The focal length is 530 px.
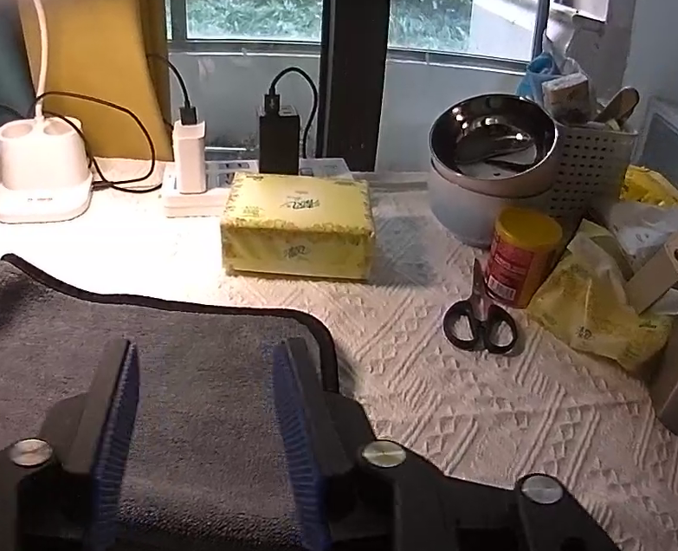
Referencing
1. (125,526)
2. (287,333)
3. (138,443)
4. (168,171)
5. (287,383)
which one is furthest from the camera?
(168,171)

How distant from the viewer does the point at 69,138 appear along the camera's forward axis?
1.535ft

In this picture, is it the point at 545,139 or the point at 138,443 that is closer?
the point at 138,443

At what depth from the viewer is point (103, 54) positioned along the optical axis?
439 mm

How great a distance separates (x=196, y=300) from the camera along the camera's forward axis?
403 mm

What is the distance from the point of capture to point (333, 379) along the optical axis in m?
0.345

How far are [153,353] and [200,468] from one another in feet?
0.326

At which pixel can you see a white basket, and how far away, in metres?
[594, 162], 0.475 metres

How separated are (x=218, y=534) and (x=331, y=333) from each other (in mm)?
186

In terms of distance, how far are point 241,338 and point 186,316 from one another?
4.6cm

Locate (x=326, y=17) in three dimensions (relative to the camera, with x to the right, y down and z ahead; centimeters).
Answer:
(-0.5, -31.6, 60.9)

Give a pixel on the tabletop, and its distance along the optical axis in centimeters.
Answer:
[516,426], 33.1 centimeters

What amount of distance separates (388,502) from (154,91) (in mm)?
493

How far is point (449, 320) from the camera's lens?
1.340ft

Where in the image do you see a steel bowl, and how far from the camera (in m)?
(494,145), 0.475 m

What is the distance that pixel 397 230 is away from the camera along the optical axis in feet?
1.679

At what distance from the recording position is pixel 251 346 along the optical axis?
359 millimetres

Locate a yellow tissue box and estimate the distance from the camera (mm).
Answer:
(297, 224), 410 mm

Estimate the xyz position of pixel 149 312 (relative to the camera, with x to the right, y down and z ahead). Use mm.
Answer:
(-137, 29, 372)

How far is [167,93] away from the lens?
51.1 centimetres

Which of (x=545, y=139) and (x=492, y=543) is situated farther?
(x=545, y=139)

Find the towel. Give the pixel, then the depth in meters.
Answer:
[205, 411], 0.307 meters
